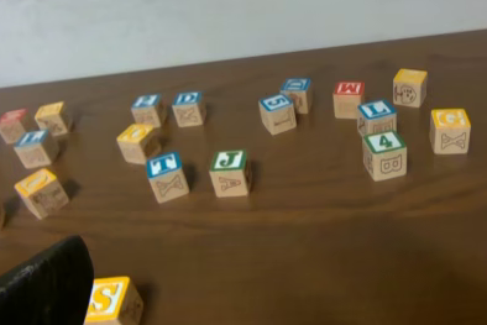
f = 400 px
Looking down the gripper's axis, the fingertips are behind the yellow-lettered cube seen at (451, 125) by 25 centimeters.
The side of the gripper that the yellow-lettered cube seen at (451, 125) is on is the right.
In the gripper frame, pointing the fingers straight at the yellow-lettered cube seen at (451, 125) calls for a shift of 15 centimeters to the right and 8 centimeters down.
